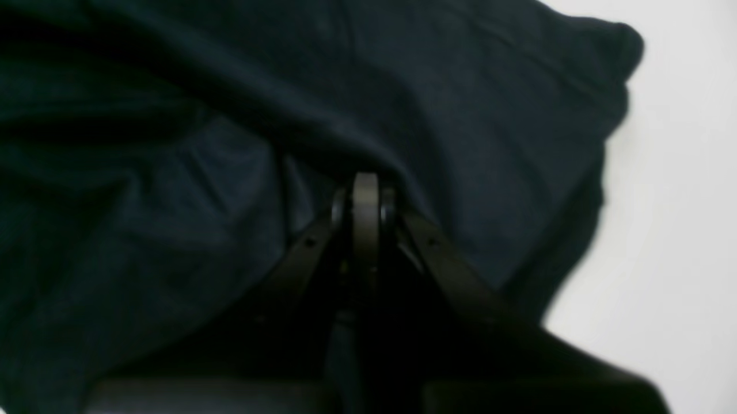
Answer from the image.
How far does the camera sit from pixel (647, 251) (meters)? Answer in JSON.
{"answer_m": 0.206}
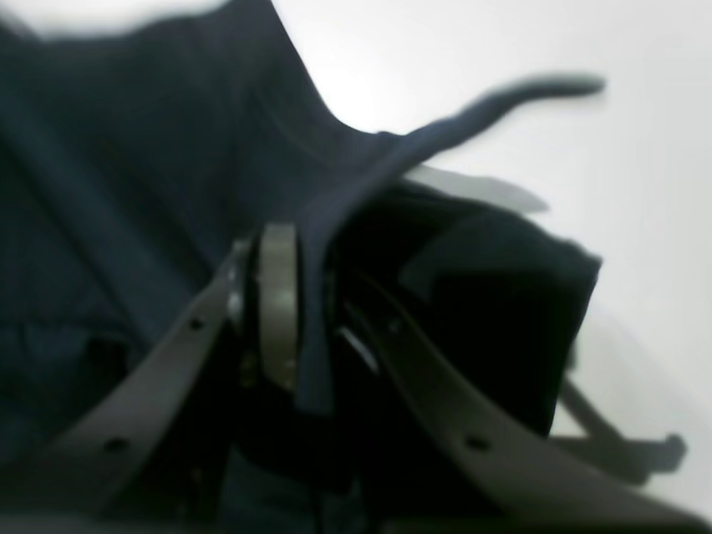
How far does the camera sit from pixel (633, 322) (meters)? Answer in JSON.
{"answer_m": 0.203}
